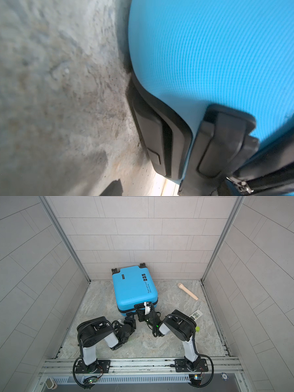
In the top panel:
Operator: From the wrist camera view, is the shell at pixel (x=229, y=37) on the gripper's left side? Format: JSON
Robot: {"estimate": false}
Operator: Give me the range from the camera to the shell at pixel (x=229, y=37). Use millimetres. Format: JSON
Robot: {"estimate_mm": 55}
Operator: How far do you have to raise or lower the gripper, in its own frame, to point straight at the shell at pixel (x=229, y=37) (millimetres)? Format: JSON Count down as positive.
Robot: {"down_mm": -81}
